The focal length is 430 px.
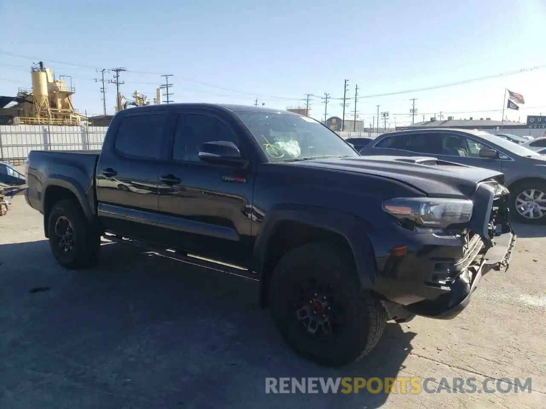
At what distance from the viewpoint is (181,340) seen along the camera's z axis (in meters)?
3.53

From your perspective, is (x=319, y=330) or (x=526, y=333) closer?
(x=319, y=330)

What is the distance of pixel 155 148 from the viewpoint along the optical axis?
4305 millimetres

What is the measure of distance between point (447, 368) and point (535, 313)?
1.53 meters

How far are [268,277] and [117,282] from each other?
2.30 metres

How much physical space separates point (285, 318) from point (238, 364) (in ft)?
1.57

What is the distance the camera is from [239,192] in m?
3.46

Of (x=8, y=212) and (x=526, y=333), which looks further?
(x=8, y=212)

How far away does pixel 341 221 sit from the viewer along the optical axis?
2844mm

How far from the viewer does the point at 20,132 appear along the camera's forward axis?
70.3ft

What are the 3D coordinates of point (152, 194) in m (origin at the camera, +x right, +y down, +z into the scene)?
(-1.18, -0.09, 4.20)

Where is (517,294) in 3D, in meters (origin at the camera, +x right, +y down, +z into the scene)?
(2.58, 0.95, 4.52)

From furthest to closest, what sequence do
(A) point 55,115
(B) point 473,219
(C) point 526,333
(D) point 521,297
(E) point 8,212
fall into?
(A) point 55,115 → (E) point 8,212 → (D) point 521,297 → (C) point 526,333 → (B) point 473,219

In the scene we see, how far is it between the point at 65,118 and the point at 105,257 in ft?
141

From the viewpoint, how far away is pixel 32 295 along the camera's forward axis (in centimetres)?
449

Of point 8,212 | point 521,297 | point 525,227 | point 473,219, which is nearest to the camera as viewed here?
point 473,219

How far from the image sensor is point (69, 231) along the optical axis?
17.1 feet

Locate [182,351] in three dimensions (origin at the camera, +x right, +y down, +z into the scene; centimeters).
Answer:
(-71, 115, 334)

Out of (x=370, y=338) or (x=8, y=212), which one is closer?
(x=370, y=338)

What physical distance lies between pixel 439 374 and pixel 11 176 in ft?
41.3

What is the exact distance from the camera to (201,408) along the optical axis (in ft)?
8.73

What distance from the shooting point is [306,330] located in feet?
10.4

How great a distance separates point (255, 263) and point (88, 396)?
1454 millimetres
